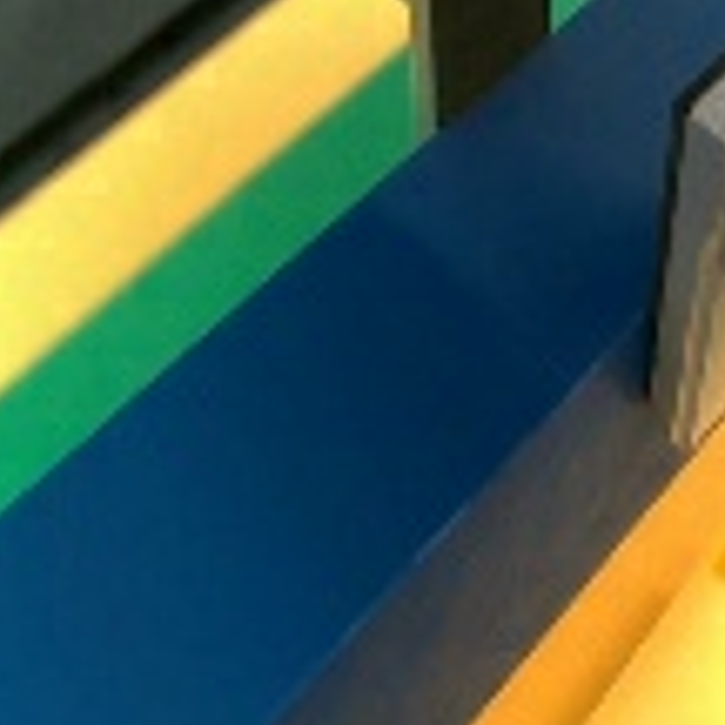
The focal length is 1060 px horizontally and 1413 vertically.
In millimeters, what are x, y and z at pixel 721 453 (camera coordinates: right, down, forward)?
(84, 16, 238)

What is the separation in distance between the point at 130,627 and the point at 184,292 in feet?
0.393

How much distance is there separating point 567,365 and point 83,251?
0.176 m

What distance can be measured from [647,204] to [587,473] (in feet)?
0.089

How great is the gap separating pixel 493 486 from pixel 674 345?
25 mm

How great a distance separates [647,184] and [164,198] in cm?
16.7

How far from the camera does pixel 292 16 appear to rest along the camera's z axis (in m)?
0.306

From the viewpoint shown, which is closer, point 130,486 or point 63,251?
point 130,486

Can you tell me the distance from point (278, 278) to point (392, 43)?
176 millimetres

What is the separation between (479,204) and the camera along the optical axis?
0.136m

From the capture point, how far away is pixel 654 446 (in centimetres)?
14.5

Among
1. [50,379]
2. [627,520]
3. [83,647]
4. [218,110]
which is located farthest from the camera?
[218,110]

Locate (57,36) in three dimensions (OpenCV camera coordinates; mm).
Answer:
(-98, -79, 367)

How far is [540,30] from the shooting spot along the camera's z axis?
15.4 cm

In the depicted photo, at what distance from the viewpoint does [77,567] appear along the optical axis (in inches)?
4.50

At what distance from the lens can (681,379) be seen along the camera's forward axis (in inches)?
4.76

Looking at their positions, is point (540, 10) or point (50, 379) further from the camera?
point (50, 379)

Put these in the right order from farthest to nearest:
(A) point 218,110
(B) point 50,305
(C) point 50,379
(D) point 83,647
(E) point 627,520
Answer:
(A) point 218,110 > (B) point 50,305 > (C) point 50,379 > (E) point 627,520 > (D) point 83,647

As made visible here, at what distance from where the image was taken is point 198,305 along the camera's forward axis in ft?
0.733

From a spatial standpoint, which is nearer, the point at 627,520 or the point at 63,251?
the point at 627,520

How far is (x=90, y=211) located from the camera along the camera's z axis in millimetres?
277

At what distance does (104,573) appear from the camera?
0.114 meters

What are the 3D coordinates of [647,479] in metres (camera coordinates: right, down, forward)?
(0.041, 0.013, 0.148)
